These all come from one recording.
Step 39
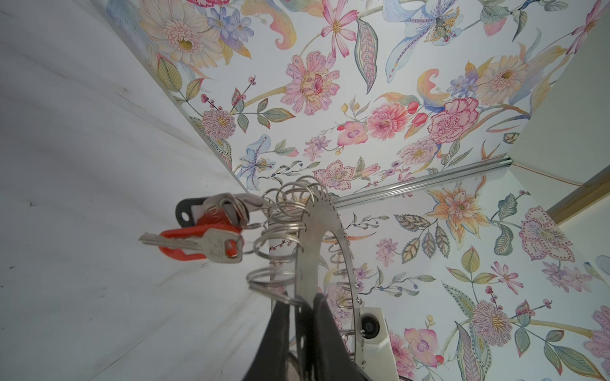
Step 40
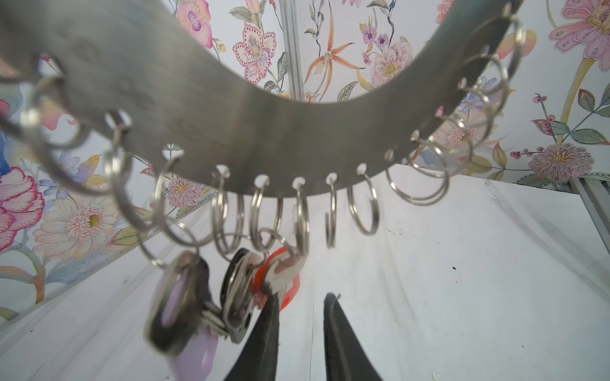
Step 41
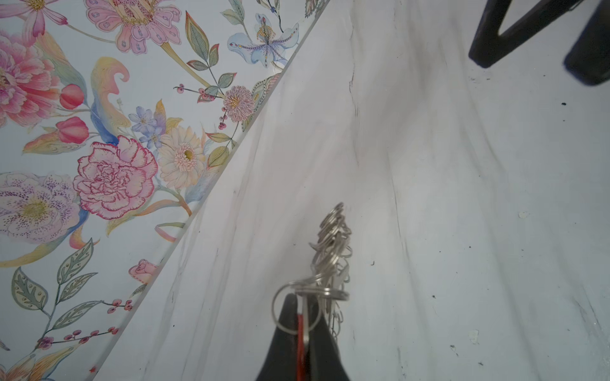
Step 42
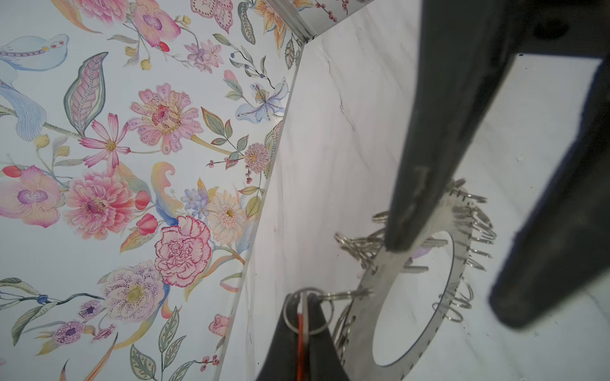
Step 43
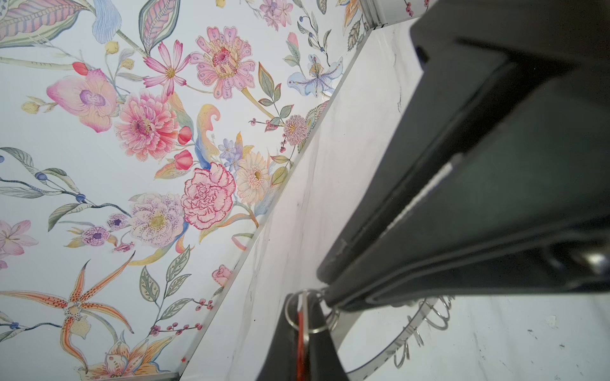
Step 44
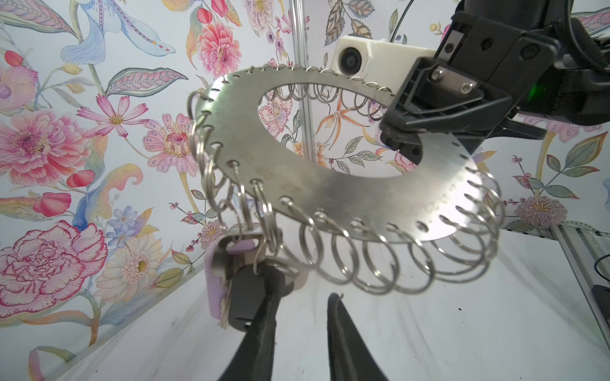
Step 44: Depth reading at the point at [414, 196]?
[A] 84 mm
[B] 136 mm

A

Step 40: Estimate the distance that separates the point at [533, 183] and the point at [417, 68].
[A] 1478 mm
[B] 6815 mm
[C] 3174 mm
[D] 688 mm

D

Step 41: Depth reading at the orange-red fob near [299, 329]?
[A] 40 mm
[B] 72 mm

B

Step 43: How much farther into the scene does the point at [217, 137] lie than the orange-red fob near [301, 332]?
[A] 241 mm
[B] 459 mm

B

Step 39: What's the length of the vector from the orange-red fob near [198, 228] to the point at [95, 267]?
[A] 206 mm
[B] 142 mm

A

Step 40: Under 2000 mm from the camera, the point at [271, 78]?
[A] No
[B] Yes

B

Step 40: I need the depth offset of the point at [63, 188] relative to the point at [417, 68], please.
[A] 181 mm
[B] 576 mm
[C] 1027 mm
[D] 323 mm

D

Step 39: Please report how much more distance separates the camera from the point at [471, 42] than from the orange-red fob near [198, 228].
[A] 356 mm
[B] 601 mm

A

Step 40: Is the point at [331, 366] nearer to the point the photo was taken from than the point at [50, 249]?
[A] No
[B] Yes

B

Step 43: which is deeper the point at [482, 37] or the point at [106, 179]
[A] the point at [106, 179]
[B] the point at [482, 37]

A

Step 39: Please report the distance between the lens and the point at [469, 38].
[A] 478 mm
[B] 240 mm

A

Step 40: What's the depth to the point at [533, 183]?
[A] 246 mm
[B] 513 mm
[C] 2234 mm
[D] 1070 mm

B

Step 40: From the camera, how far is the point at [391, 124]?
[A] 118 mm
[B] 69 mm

B

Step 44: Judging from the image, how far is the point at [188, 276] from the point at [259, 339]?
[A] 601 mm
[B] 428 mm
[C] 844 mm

A

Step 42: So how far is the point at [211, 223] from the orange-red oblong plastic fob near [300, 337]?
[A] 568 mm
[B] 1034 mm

A

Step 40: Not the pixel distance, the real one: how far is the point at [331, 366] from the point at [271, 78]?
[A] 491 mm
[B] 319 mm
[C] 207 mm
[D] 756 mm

D

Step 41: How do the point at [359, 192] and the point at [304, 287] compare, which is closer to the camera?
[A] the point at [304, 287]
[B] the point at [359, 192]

A

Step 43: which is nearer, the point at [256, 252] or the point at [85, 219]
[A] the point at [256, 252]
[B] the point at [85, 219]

B

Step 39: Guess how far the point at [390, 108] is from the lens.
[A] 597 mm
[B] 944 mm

A

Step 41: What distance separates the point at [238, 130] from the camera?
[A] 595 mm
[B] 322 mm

A

